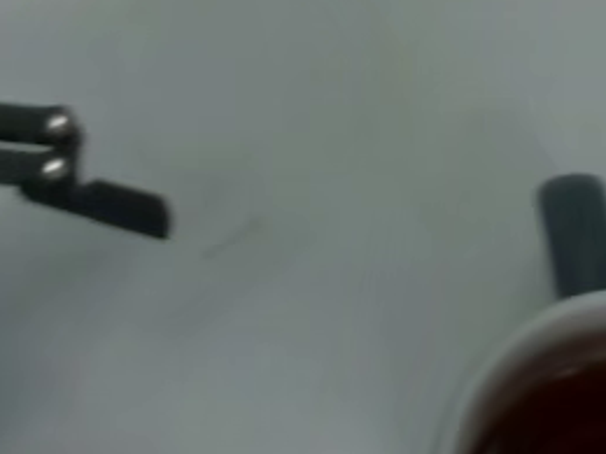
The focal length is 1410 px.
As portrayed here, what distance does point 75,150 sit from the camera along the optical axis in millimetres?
312

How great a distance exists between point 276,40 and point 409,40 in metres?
0.039

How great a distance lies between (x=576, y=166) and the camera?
379 millimetres

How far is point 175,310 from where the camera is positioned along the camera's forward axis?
38.7 cm

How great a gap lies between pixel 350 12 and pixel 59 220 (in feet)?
0.336

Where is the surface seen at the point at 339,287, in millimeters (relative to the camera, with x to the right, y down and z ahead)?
(10, 16, 380)

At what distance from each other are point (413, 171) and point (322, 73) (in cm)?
4.1

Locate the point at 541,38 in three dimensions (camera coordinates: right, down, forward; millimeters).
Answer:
(67, -53, 392)

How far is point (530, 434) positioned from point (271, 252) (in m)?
0.101

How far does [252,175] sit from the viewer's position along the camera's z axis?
15.57 inches

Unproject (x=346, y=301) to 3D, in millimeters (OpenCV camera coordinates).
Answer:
(12, 20, 379)

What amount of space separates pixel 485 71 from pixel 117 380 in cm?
13.3

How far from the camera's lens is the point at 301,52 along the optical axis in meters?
0.404

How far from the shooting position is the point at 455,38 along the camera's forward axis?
0.397 m

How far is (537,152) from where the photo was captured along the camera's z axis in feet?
1.253

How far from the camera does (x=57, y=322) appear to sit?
39.3cm

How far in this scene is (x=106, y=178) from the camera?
1.325 feet
